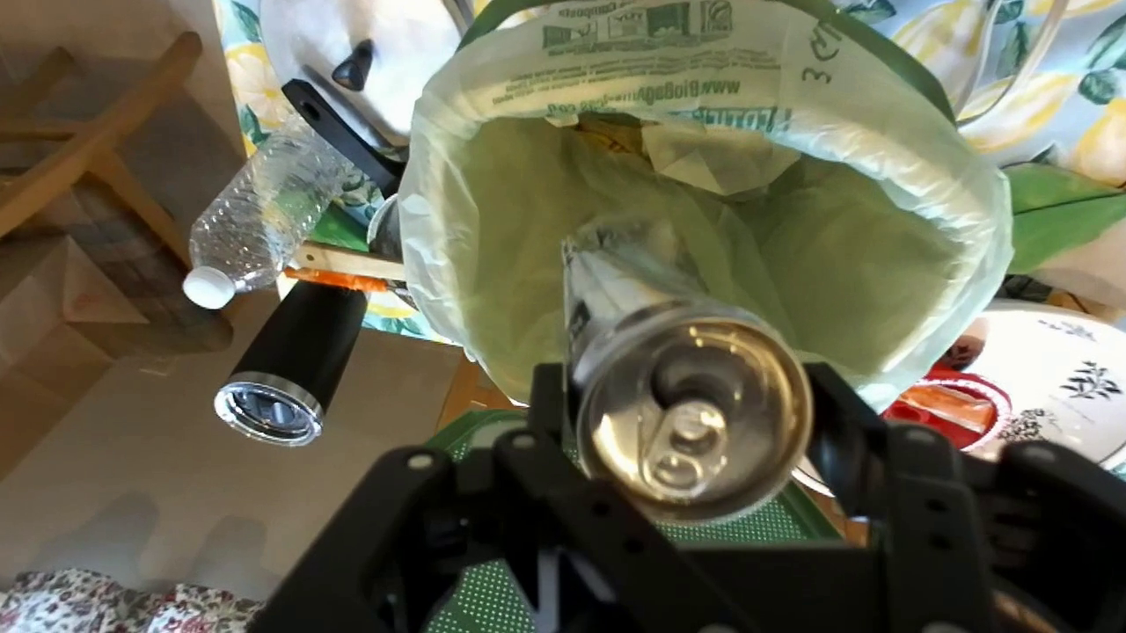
The actual length of the black tumbler is close to 15.1 cm.
In this image, the depth of the silvery-grey can is roughly 14.5 cm.
